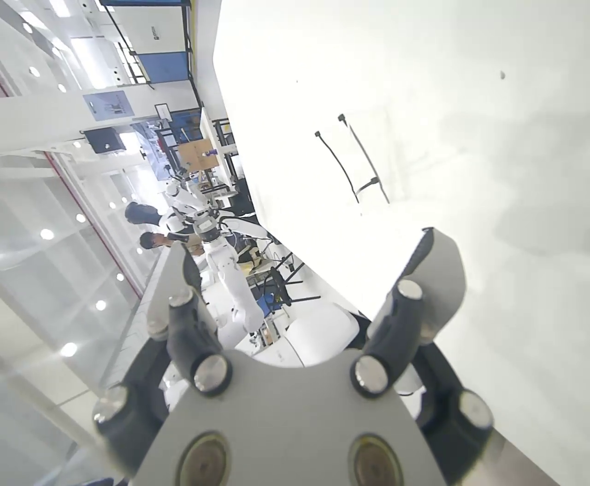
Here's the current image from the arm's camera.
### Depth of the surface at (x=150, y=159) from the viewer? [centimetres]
437.4 cm

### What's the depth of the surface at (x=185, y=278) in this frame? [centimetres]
9.2 cm

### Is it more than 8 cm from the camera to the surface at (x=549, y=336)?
Yes

